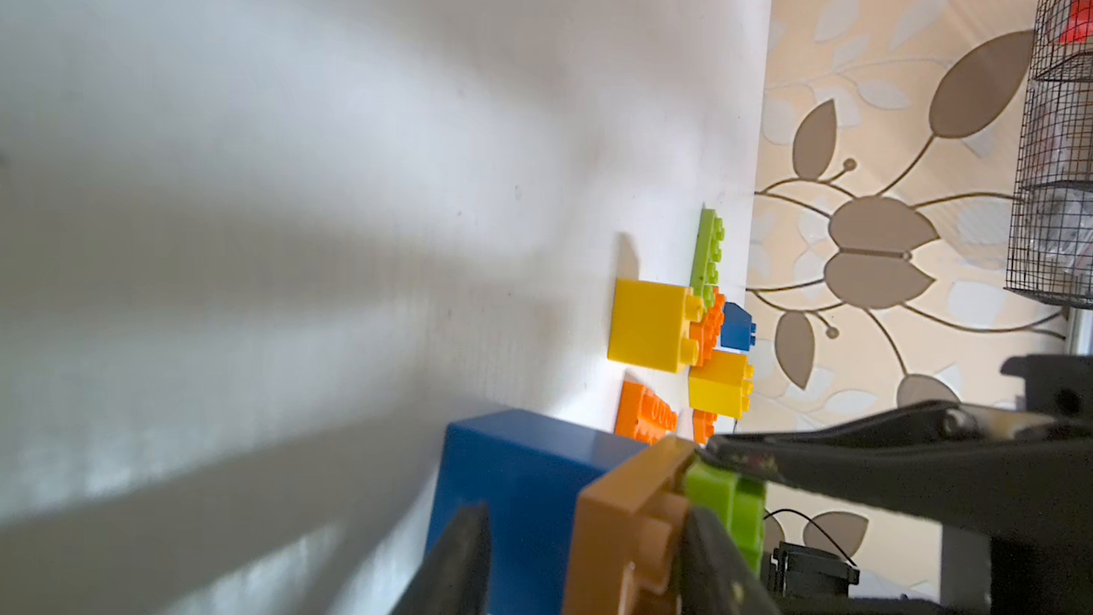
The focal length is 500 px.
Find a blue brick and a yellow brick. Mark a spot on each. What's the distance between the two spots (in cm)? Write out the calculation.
Blue brick: pixel (519, 461), depth: about 10.4 cm
Yellow brick: pixel (654, 311), depth: about 19.7 cm
Gap across the image: about 4.5 cm
Depth gap = 19.7 - 10.4 = 9.3 cm
Distance = sqrt(gap across the image^2 + depth gap^2) = sqrt(4.5^2 + 9.3^2) = 10.3 cm
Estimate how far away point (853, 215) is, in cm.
72.4
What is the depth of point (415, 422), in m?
0.100
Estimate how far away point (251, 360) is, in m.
0.068
